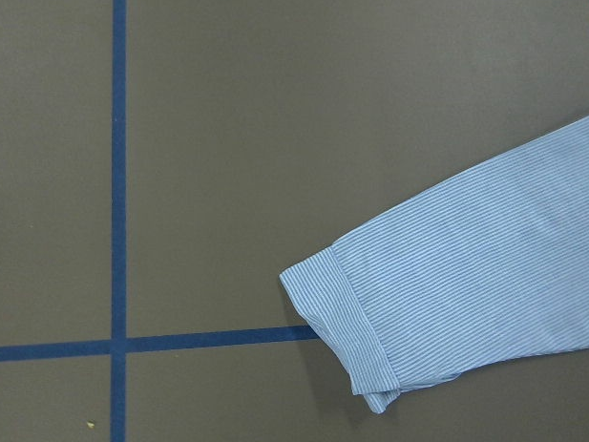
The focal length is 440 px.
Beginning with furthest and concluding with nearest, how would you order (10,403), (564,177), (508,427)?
(564,177) > (508,427) > (10,403)

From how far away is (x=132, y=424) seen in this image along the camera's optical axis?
299mm

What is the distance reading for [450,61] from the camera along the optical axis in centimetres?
36.1

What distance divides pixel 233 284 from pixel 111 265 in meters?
0.087

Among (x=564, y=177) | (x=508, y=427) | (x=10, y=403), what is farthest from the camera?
(x=564, y=177)

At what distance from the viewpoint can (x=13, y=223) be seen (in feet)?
1.030

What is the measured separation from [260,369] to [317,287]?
70 mm

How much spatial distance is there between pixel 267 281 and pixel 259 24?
7.96 inches

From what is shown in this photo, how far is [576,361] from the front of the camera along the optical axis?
0.329 m

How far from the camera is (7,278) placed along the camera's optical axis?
30.8cm

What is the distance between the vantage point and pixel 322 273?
0.320m

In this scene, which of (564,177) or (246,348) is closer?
(246,348)

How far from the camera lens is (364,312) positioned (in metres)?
0.317

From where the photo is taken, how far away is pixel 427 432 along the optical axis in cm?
31.3

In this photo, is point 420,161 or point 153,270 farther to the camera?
point 420,161

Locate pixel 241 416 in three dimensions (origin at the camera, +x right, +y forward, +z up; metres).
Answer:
(-0.037, 0.305, -0.135)

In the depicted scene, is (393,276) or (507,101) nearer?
(393,276)

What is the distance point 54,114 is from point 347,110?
0.220 m

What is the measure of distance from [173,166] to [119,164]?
1.52 inches

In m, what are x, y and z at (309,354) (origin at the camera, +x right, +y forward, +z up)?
(0.011, 0.316, -0.095)

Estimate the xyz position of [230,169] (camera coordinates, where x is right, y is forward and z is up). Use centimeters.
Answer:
(-4.8, 33.3, 3.9)

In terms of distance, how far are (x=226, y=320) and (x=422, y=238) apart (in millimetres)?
156

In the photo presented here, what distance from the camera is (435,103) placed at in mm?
354
